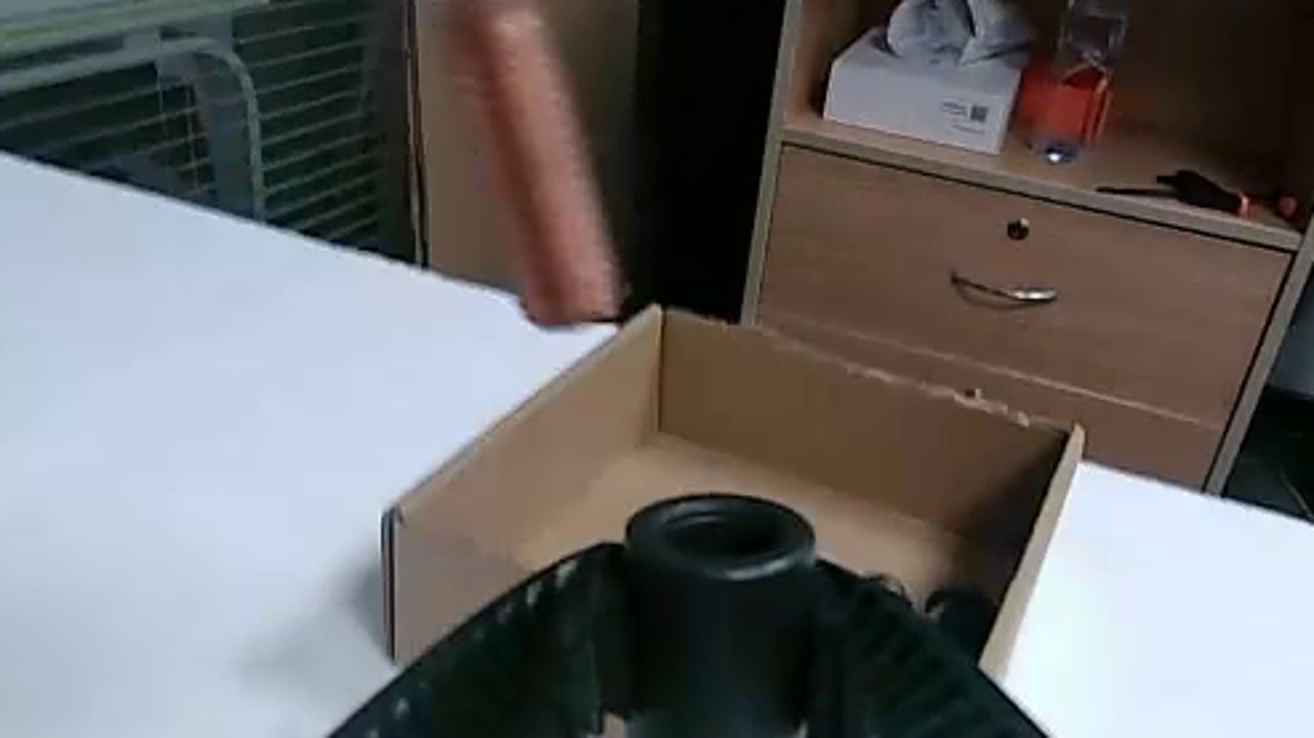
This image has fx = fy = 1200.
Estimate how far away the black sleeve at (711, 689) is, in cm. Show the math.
Physical size ~ 1.9 cm
Opposite edges: (630, 688), (806, 691)
Apparent size = sqrt((806 - 630)**2 + (691 - 688)**2) = 176 px
Depth = focal length * physical size / apparent size = 1200 * 1.9 / 176 = 13.0 cm
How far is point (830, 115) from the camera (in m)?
1.23
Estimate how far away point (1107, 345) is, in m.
1.19
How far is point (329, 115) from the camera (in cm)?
116.4
